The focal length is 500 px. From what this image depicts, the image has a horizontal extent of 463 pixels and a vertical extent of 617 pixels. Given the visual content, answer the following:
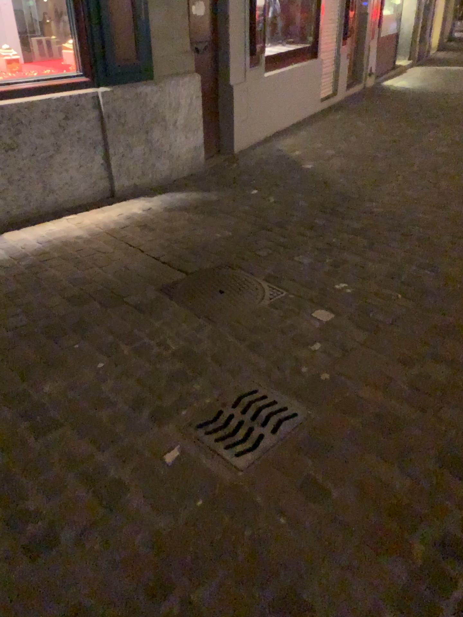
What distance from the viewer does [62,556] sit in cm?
136

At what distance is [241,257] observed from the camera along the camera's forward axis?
3.07 metres

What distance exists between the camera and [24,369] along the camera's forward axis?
83.2 inches

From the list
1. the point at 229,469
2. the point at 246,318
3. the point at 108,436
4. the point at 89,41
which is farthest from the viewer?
the point at 89,41

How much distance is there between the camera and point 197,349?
7.37 feet

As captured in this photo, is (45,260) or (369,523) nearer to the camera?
(369,523)

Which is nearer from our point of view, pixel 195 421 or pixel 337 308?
pixel 195 421

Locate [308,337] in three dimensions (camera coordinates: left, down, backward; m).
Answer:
(-0.36, 0.17, -2.35)

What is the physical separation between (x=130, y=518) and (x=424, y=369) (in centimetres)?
132

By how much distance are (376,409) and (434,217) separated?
2.26 m

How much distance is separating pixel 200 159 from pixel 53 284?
96.2 inches

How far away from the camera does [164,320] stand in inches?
96.3

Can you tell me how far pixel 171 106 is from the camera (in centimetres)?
410

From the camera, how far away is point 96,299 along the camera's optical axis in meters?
2.62

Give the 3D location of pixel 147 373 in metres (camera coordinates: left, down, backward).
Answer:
(0.35, 0.30, -2.09)

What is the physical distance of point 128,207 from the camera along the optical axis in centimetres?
384

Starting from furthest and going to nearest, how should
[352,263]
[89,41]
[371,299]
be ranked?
1. [89,41]
2. [352,263]
3. [371,299]

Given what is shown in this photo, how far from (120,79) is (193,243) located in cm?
144

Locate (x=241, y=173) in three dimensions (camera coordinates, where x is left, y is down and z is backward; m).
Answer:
(-0.10, -1.16, -4.57)

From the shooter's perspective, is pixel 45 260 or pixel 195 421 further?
pixel 45 260

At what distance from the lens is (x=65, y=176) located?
11.9 feet

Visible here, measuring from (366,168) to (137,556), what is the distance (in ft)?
13.8

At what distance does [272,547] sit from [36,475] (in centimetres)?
78
